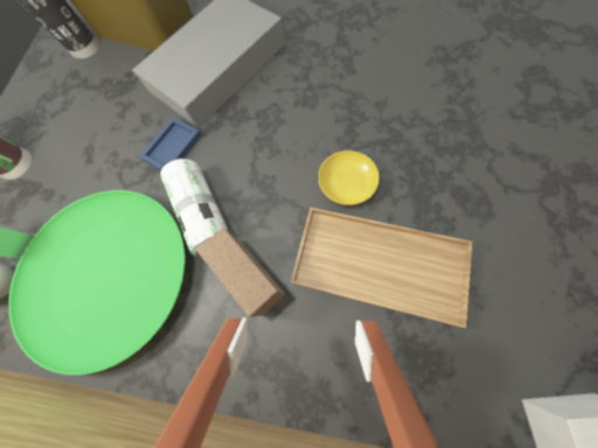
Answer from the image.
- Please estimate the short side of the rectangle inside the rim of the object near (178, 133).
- 4.3 cm
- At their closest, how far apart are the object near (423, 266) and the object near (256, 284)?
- 1.5 cm
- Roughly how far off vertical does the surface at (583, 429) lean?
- 90°
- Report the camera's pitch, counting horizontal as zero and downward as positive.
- 71°
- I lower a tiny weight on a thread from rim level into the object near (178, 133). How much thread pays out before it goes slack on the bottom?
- 0.8 cm
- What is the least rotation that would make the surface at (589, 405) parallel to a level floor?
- 90°
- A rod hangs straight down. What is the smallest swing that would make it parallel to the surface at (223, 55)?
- 90°
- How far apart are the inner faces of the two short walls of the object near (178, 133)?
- 7.2 cm
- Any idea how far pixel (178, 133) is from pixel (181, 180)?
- 12.9 cm
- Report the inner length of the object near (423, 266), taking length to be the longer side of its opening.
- 20.5 cm
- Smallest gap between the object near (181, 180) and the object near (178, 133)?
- 1.9 cm
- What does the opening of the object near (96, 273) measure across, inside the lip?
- 23.6 cm
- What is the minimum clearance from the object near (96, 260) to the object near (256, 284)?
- 3.5 cm
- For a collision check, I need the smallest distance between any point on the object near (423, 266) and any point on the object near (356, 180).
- 1.4 cm
